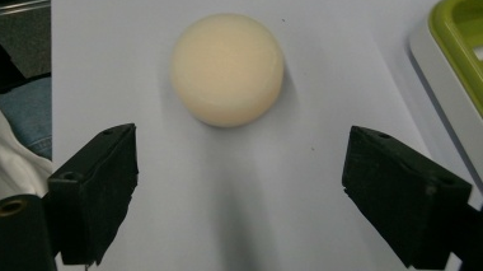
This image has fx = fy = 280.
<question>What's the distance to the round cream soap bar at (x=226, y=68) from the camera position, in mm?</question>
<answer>The camera is 148 mm from the round cream soap bar at (x=226, y=68).</answer>
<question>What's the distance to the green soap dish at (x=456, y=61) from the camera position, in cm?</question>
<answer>I'd estimate 14.8 cm.</answer>
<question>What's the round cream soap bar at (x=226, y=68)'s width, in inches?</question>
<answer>Somewhere near 2.5 in.</answer>
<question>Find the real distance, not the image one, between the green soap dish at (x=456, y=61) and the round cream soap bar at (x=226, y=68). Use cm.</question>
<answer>Straight line: 12.4 cm.</answer>
